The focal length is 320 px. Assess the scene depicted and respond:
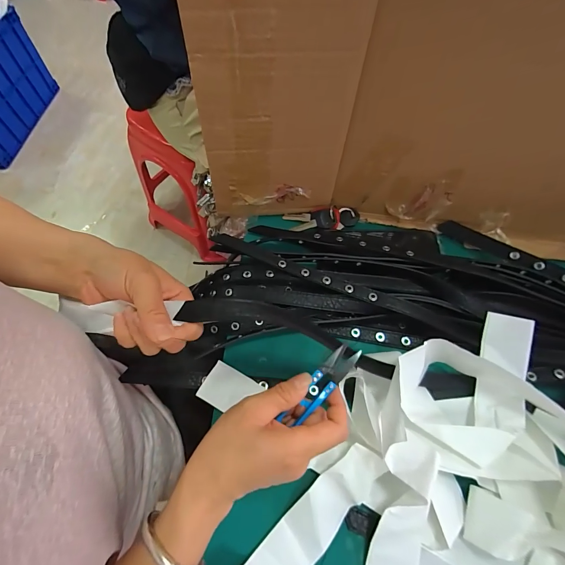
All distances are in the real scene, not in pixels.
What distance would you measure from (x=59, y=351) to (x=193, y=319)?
0.096 m

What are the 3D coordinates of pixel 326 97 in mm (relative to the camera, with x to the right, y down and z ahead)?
(45, -191, 334)

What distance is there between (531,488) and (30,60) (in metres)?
2.041

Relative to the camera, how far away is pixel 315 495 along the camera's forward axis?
1.020ft

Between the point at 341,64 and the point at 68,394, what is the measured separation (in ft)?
1.183

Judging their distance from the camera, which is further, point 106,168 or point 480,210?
point 106,168

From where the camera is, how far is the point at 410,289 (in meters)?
0.406

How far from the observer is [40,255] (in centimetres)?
28.7

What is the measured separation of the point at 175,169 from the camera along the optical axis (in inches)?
36.09

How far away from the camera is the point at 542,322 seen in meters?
0.384

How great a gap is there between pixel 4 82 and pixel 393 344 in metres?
1.760

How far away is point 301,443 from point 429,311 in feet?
0.770

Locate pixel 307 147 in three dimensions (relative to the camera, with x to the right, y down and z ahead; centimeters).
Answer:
(2.9, -16.1, 38.2)

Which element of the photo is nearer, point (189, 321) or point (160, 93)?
point (189, 321)

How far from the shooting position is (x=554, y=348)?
377mm

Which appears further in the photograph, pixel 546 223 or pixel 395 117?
pixel 546 223

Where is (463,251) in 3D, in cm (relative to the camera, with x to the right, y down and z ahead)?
(25.1, -4.4, 45.9)

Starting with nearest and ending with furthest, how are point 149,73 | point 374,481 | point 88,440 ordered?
point 88,440, point 374,481, point 149,73

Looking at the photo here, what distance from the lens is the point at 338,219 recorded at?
1.519 feet

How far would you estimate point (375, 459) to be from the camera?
324 mm

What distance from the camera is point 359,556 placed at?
30.3 cm

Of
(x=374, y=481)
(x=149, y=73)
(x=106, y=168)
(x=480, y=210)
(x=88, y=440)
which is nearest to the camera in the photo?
(x=88, y=440)

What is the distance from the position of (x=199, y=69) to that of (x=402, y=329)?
362 millimetres
